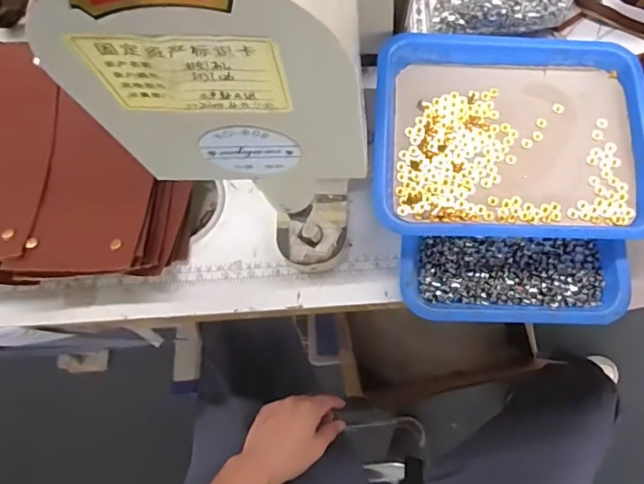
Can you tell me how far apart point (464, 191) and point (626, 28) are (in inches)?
12.15

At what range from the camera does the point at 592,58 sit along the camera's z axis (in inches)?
18.70

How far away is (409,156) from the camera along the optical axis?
489 mm

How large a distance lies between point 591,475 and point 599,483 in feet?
2.09

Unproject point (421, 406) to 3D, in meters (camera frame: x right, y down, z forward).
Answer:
(0.233, 0.374, 1.114)

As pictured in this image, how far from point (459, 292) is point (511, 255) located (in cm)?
6.7

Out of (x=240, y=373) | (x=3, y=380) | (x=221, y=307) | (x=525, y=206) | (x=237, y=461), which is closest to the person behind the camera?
(x=525, y=206)

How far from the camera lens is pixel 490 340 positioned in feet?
3.19

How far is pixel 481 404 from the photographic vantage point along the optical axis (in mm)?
1083

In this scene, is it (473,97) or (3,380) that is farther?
(3,380)

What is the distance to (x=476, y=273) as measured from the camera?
478 mm

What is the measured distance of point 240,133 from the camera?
0.24 m

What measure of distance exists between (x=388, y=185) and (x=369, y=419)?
74.0 centimetres

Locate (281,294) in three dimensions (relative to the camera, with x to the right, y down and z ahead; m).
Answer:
(-0.037, 0.052, 0.505)

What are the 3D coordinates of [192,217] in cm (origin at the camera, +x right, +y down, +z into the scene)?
(-13.1, -2.7, 53.7)

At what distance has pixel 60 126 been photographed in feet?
1.80

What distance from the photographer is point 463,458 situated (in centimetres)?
65.5

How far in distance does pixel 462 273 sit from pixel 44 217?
408 mm

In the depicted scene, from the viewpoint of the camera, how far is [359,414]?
107.5 cm

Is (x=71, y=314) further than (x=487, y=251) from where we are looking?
Yes

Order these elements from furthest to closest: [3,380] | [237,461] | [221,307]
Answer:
[3,380], [237,461], [221,307]

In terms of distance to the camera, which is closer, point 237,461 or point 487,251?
point 487,251

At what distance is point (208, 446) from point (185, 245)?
0.25 m
